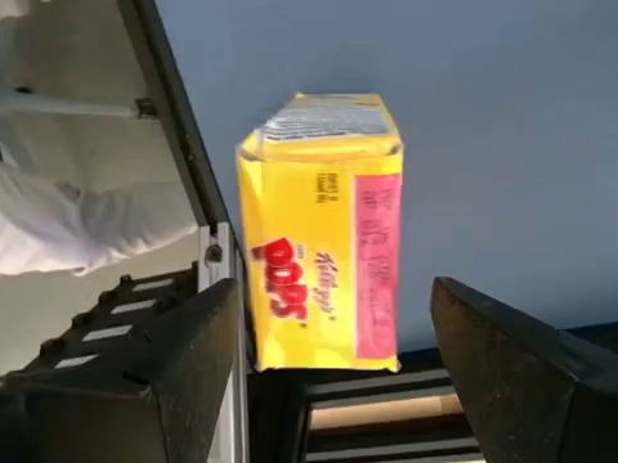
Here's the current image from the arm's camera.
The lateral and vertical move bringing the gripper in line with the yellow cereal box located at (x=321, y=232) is 0.01 m left and 0.02 m up.
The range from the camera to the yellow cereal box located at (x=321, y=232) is 0.11 m.
